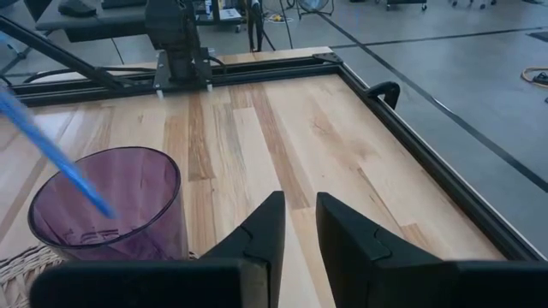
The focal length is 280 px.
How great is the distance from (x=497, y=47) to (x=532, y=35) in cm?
71.5

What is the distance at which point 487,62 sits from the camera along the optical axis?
9.092 ft

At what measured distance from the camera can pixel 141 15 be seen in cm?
83.6

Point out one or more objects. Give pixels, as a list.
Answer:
- thin utensil (59,162)

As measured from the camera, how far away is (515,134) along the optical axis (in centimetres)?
189.8

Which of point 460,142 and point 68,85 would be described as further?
point 460,142

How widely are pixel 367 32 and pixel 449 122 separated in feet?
6.272

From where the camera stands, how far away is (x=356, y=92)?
59.9 cm

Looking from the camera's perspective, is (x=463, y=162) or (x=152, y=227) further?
(x=463, y=162)

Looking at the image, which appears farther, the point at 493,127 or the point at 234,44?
the point at 234,44

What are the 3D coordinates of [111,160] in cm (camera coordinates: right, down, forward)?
(-12.7, 0.4, 21.6)

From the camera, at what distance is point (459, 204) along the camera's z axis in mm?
372

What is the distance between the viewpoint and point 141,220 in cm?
23.8

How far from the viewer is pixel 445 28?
354.2 centimetres

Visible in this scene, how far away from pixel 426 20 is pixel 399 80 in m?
2.003

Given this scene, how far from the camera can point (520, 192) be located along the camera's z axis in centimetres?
151.6

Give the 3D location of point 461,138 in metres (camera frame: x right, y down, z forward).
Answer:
(1.278, -0.116, 1.875)

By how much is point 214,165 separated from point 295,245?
18.4 cm
